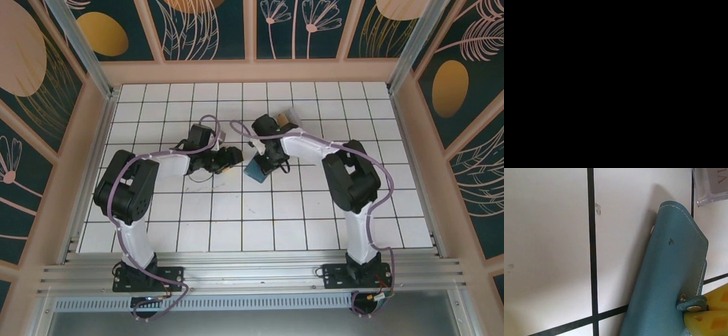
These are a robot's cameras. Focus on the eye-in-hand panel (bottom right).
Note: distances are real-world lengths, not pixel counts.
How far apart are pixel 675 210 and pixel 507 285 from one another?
10.1 centimetres

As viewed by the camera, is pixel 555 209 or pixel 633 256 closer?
pixel 555 209

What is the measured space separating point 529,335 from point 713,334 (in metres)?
0.100

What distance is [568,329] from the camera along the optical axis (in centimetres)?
11.1

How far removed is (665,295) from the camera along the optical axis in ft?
0.468

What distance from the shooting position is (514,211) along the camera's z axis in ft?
0.306

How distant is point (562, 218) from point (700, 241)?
10.6 centimetres

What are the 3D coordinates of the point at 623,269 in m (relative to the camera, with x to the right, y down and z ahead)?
(0.004, 0.010, 0.136)

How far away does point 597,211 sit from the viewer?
0.399ft

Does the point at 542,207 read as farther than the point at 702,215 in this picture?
No

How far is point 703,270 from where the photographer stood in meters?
0.182

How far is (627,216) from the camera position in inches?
5.38

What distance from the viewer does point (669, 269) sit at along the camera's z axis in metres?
0.144

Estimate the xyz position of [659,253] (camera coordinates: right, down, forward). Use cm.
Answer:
(2.5, 0.1, 13.9)

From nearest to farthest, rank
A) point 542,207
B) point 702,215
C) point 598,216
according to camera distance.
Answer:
point 542,207, point 598,216, point 702,215

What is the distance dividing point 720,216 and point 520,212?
18.9 centimetres

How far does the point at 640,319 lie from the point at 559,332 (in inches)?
1.80

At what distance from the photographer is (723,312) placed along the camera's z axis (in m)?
0.142

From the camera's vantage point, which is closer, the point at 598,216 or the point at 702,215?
the point at 598,216

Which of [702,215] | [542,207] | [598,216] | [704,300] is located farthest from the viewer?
[702,215]

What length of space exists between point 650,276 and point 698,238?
5.6cm

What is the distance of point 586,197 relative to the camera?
0.117 m

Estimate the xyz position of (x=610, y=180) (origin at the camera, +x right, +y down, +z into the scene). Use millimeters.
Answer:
(-3, -37, 127)
